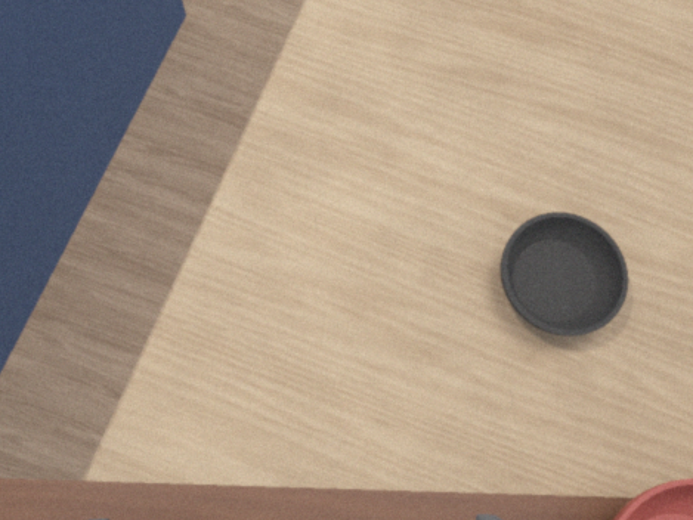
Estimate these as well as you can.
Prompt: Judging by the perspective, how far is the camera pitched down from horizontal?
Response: approx. 71 degrees

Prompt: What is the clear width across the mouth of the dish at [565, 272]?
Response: approx. 6 cm

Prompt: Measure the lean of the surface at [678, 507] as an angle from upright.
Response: approx. 54 degrees

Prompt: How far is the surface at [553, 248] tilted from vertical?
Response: approx. 90 degrees

